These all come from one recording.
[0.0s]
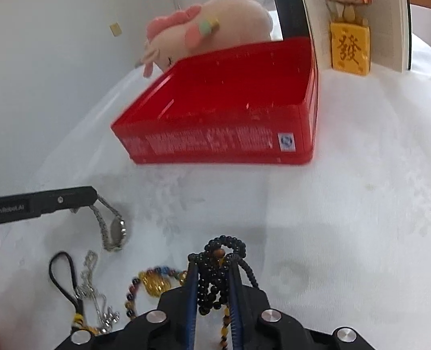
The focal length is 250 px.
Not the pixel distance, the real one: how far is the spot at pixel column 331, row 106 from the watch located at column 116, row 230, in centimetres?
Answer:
31.0
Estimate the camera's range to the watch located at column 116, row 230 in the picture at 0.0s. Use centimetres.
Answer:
25.8
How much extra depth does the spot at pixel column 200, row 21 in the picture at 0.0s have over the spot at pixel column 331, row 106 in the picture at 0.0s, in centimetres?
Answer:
14.6
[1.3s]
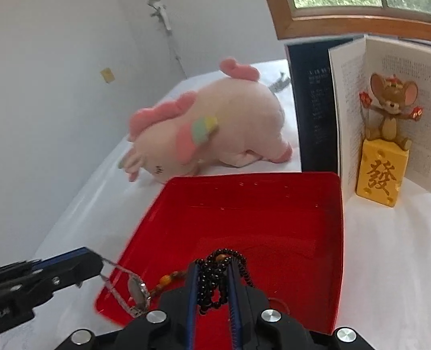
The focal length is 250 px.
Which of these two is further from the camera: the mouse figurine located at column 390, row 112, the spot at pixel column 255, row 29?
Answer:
spot at pixel column 255, row 29
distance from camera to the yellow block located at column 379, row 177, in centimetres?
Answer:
27.9
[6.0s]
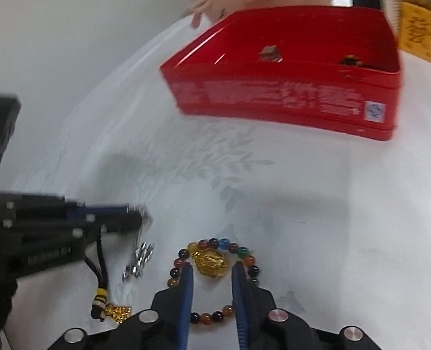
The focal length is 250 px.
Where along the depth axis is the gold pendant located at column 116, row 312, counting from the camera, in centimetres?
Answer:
15.6
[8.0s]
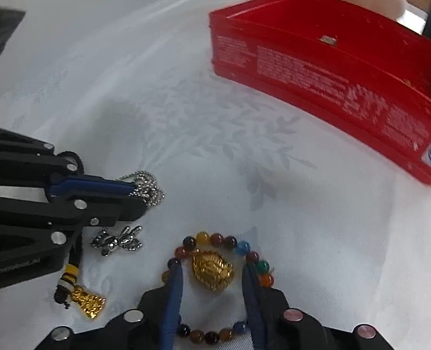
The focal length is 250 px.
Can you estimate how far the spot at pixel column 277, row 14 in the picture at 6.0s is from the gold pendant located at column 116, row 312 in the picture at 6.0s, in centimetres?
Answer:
45.0
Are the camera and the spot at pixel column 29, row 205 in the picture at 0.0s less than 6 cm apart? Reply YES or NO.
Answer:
NO.
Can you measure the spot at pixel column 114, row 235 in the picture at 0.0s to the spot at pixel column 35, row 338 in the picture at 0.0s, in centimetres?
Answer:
17.0
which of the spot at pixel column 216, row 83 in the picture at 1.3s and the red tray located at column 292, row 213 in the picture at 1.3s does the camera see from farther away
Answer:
spot at pixel column 216, row 83 in the picture at 1.3s
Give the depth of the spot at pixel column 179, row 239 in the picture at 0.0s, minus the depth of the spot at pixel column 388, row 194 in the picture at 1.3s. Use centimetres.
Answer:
-5.5
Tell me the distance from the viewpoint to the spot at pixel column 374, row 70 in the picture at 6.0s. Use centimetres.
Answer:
14.4
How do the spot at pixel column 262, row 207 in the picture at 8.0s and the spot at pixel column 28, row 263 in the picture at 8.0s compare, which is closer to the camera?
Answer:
spot at pixel column 28, row 263 in the picture at 8.0s
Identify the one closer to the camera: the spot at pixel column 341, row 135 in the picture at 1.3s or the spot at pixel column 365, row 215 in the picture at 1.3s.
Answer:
spot at pixel column 341, row 135 in the picture at 1.3s
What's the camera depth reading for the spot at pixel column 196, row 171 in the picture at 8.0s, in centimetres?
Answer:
17.2
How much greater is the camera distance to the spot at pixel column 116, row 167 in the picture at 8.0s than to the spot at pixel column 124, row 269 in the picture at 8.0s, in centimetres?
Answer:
4.8
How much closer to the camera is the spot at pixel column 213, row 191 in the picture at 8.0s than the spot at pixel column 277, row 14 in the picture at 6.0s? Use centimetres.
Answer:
17.5
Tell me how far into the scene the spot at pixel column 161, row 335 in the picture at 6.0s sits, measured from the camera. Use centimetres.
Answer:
6.7
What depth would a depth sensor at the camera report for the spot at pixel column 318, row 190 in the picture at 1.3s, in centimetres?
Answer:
29.8
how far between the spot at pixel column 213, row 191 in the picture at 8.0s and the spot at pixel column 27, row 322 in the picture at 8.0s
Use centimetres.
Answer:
16.6
